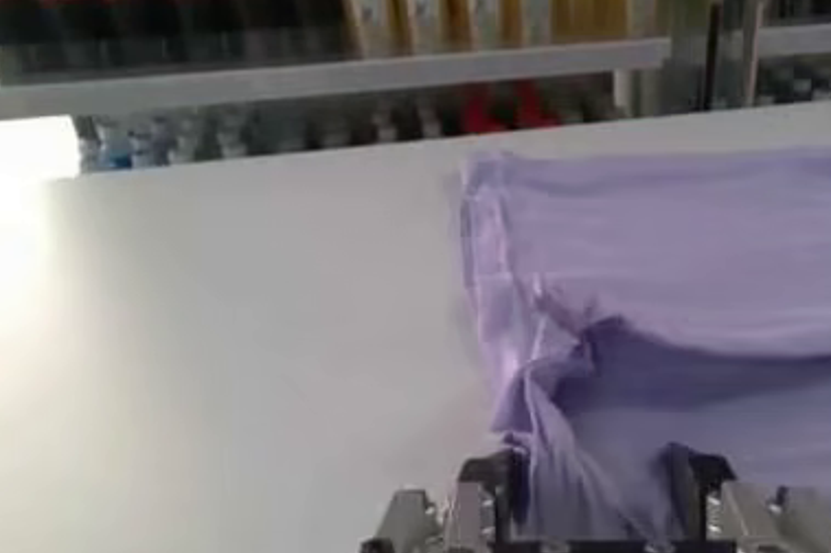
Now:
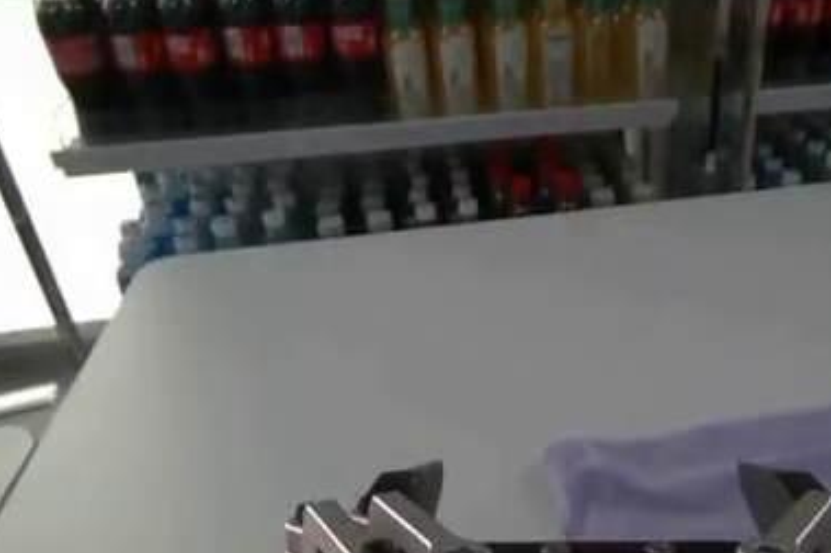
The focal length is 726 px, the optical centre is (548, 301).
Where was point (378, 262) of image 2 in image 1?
[295, 185]
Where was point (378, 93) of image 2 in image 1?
[335, 28]
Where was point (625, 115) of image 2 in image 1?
[613, 55]
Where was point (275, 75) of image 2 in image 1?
[215, 4]
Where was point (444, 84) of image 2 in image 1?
[408, 18]
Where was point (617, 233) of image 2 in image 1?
[595, 152]
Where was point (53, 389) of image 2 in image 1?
out of view
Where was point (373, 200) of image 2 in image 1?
hidden
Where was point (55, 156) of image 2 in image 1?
out of view
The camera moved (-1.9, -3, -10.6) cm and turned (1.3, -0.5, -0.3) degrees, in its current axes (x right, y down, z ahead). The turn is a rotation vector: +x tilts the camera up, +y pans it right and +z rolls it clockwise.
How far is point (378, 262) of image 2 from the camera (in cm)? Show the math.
In image 1: (295, 185)
Lens distortion: small
With the camera's turn undone = (295, 185) rotated by (-1.3, 0.5, 0.3) degrees = (303, 201)
Disparity in x = 303 - 378 = -75 px
Pixels from centre = 303 - 548 = -245 px
Depth = (focal length * move right - pixels from centre * move ahead) / disparity = (726 * (-1.9) - (-245) * (-10.6)) / (-75) = (-1379.4 - 2597) / (-75) = -3976.4 / (-75) = 53.0 cm
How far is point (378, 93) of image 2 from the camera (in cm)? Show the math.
In image 1: (335, 28)
Lens distortion: small
With the camera's turn undone = (335, 28) rotated by (-1.3, 0.5, 0.3) degrees = (345, 46)
Disparity in y = 46 - 93 = -47 px
Pixels from centre = 46 - 301 = -255 px
Depth = (focal length * move down - pixels from centre * move ahead) / disparity = (726 * (-3) - (-255) * (-10.6)) / (-47) = (-2178 - 2703) / (-47) = -4881 / (-47) = 103.9 cm
